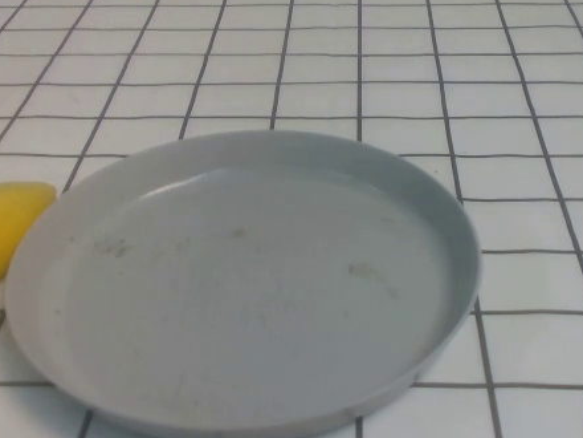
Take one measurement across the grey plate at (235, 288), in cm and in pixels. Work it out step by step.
Real size ~ 19.1 cm
Opposite edges: (7, 288), (476, 288)
Apparent size = 476 - 7 = 469 px
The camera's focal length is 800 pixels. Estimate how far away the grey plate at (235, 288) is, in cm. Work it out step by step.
Depth = focal length * real size / apparent size = 800 * 19.1 / 469 = 32.6 cm
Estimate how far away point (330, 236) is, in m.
0.380
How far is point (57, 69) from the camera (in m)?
0.527
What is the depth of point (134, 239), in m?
0.377
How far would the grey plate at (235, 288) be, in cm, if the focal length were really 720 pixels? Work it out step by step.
Depth = focal length * real size / apparent size = 720 * 19.1 / 469 = 29.3 cm
